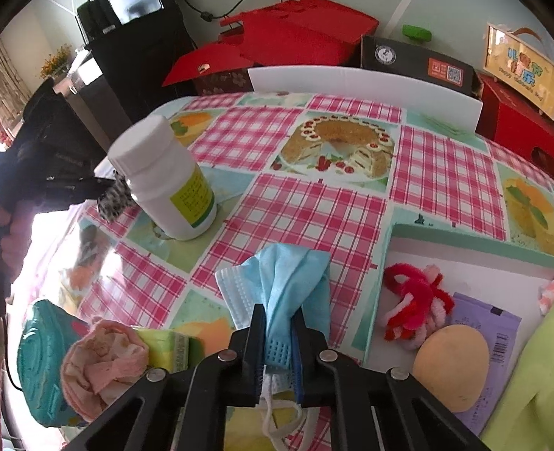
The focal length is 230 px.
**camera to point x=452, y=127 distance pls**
about 21.5 centimetres

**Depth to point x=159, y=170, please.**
about 14.1 centimetres

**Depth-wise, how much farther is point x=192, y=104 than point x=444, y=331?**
about 29.5 centimetres

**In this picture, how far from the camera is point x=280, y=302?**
about 10.5 centimetres

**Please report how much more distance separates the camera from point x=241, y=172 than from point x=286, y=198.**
about 3.3 centimetres

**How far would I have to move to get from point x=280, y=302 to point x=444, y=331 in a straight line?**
about 8.9 centimetres

